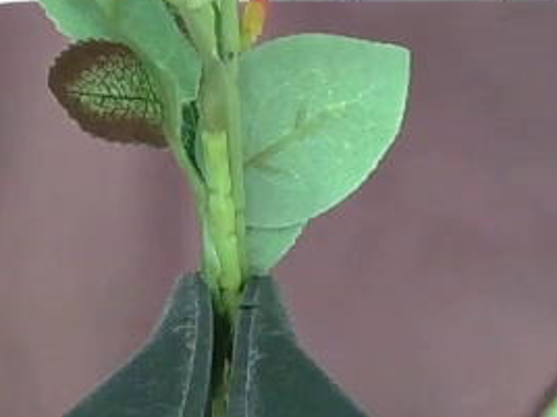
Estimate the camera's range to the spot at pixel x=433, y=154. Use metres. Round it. 0.30 m.
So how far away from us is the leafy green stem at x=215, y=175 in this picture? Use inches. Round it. 5 in.
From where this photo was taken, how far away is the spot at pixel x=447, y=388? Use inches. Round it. 11 in.
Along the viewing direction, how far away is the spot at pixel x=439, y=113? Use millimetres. 299 mm.
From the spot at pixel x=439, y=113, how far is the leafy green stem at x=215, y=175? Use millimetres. 190 mm.
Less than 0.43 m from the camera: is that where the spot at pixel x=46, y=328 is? Yes.
